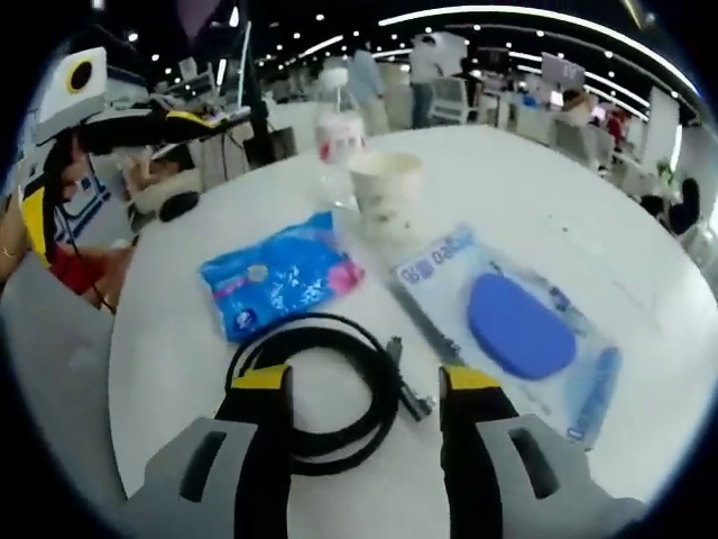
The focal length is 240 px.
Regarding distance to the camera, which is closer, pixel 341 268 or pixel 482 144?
pixel 341 268

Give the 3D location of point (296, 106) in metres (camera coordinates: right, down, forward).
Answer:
(-0.555, -1.317, 1.603)

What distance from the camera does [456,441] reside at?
0.061 metres

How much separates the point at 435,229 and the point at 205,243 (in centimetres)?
29.5

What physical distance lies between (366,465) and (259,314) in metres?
0.132

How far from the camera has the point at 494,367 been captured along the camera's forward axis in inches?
5.12

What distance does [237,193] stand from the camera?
0.376 m

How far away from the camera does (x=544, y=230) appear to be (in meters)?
0.244

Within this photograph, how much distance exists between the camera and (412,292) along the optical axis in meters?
0.177

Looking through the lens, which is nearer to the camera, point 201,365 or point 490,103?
point 201,365

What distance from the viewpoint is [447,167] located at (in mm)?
389

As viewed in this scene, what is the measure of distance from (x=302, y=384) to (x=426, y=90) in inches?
138.23

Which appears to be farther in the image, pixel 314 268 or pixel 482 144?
pixel 482 144

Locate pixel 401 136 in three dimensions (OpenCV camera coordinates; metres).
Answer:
(0.100, -0.343, 0.567)

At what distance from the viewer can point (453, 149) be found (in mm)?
473

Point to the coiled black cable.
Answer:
(320, 386)

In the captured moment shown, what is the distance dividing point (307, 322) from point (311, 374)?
4.3cm

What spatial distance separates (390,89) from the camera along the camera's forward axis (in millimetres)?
3544
